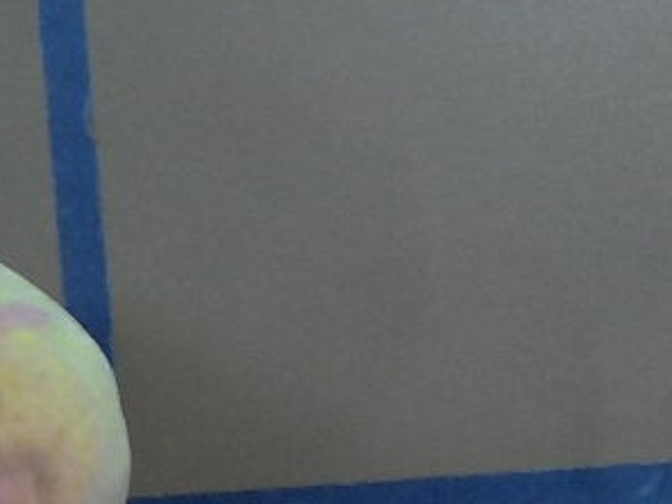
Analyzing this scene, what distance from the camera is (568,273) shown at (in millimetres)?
210

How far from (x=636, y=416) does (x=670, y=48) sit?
2.90 inches

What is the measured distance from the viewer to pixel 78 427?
0.544ft

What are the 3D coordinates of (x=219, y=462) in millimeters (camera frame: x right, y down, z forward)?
(-24, 43, 212)

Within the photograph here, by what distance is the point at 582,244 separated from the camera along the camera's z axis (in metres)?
0.21

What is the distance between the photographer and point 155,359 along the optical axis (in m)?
0.21

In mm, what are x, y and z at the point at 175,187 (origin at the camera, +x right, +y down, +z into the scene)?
(-33, -13, 219)

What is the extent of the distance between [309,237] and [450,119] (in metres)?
0.04

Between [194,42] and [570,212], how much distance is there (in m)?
0.09

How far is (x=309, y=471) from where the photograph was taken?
0.21m

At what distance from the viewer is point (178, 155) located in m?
0.22

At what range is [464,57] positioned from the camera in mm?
216

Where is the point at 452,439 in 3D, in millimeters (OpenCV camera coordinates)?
(23, 37, 208)

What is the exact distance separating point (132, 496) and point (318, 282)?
5.8cm

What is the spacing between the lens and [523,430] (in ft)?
0.68

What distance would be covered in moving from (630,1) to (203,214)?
0.10 metres

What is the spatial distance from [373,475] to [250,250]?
0.171ft

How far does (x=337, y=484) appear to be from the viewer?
20.9 cm
